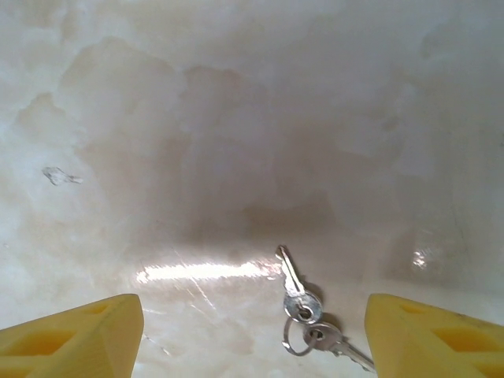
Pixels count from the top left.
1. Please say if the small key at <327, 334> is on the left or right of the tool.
The small key at <327, 334>? right.
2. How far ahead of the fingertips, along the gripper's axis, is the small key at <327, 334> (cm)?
Approximately 1 cm.
